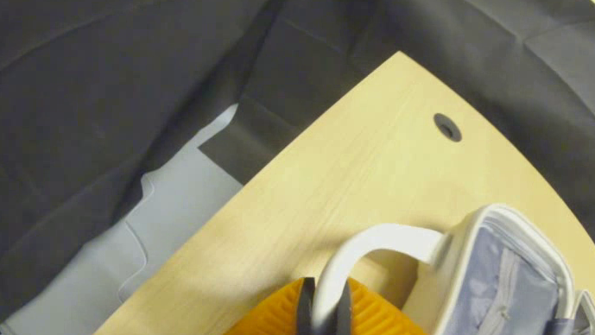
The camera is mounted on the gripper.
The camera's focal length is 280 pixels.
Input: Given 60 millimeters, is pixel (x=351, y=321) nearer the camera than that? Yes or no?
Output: No.
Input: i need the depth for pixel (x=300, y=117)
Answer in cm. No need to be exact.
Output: 102 centimeters from the camera.
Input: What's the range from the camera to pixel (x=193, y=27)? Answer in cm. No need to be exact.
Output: That's 52 centimeters.
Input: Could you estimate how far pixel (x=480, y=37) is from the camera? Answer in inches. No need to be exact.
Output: 21 inches from the camera.
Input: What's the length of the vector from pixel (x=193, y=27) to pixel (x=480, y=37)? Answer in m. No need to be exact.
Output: Roughly 0.73 meters in a straight line.
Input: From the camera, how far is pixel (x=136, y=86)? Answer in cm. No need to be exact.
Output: 51 centimeters, roughly.
